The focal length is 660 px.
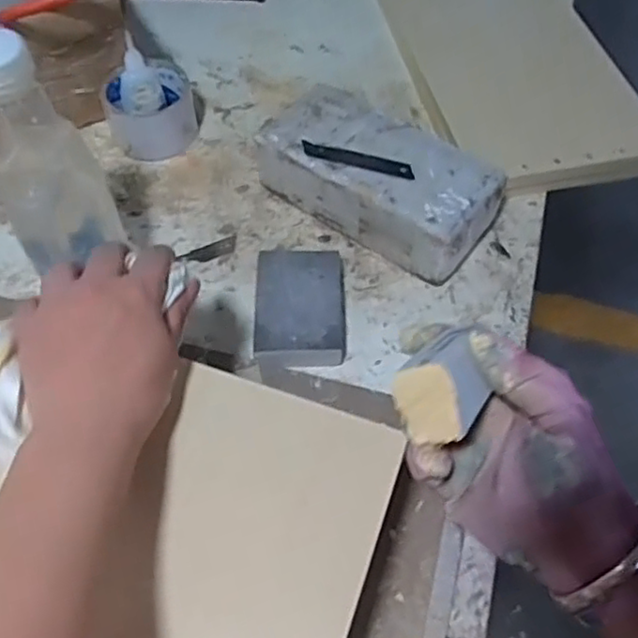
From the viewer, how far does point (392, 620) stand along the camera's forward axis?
0.413 metres

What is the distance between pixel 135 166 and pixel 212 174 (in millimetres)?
78

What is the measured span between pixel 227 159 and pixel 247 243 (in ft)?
0.372

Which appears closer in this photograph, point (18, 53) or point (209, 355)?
point (18, 53)

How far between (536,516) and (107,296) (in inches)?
9.46

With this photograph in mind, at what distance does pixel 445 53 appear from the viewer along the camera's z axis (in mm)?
838

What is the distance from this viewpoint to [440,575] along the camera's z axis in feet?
1.411

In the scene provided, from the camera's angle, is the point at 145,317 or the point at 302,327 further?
the point at 302,327

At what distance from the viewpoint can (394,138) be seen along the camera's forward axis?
58.9 cm

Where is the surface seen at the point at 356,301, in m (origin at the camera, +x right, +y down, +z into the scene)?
(0.032, -0.015, 0.566)

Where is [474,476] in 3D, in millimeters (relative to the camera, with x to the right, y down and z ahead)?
(79, 80, 338)

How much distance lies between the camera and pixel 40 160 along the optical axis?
447 mm

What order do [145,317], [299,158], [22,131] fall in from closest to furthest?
1. [145,317]
2. [22,131]
3. [299,158]

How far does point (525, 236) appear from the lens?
609 millimetres

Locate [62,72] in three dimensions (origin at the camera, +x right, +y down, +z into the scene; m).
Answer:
(-0.245, -0.235, 0.633)

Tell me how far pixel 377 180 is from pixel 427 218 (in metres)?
0.057

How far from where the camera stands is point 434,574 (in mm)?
429

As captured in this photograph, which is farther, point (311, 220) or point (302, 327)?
point (311, 220)

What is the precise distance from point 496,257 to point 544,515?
1.088ft

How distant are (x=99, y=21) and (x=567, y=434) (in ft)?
1.802

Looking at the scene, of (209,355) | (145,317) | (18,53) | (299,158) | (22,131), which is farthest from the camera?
(299,158)

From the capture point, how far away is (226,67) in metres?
0.750

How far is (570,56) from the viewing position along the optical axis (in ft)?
2.362
